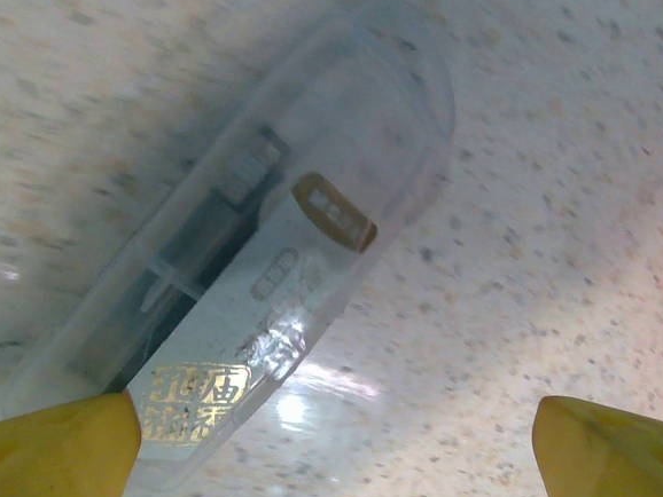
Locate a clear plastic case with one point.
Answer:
[257,268]

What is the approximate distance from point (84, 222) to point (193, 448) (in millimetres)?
55

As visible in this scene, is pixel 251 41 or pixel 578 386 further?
pixel 578 386

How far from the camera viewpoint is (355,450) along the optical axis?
137 mm

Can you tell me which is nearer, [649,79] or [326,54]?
[326,54]

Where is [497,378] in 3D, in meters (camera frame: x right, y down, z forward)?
(0.055, 0.043, 0.147)

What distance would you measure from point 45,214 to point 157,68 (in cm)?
3.9

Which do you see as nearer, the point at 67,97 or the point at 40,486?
the point at 40,486

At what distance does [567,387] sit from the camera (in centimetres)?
16.0

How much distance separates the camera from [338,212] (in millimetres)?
97

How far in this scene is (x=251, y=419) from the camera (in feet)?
0.402

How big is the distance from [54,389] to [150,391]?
0.027 metres

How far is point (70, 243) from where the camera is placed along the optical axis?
0.095m

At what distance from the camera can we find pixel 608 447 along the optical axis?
6.9cm

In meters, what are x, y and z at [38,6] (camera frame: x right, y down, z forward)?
(-0.054, -0.045, 0.082)

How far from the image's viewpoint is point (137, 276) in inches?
3.87

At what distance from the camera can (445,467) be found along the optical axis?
15.3 centimetres
